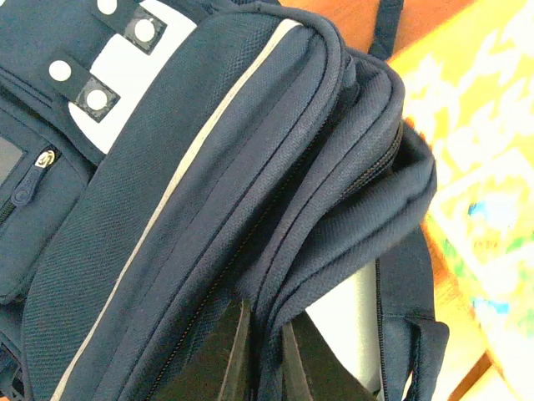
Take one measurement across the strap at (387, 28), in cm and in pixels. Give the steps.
Actual size: about 2.0 cm
Endpoints: (376, 26), (395, 30)
Apparent size = sqrt((395 - 376)^2 + (30 - 26)^2) = 19 px
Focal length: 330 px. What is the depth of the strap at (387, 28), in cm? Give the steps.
Depth = focal length * actual size / apparent size = 330 * 2.0 / 19 = 34.7 cm
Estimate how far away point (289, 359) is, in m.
0.065
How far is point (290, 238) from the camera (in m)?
0.081
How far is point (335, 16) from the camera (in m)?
0.335
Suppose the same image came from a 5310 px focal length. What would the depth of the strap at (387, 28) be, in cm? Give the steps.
Depth = focal length * actual size / apparent size = 5310 * 2.0 / 19 = 558.9 cm
